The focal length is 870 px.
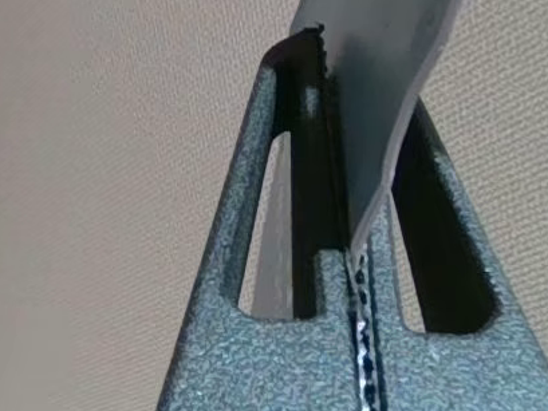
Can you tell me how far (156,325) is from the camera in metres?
0.257

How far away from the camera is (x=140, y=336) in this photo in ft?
0.867

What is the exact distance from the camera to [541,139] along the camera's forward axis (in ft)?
0.556

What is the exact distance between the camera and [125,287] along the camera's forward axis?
261mm

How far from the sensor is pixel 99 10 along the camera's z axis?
233 mm

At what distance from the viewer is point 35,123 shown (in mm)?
266

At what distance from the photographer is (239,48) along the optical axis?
208 mm

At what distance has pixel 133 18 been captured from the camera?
227 mm

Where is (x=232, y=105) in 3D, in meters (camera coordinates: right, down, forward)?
(-0.011, -0.025, 0.214)

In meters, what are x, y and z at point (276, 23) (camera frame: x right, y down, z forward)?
(0.000, -0.043, 0.199)

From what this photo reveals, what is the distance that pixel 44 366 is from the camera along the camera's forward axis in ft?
0.983
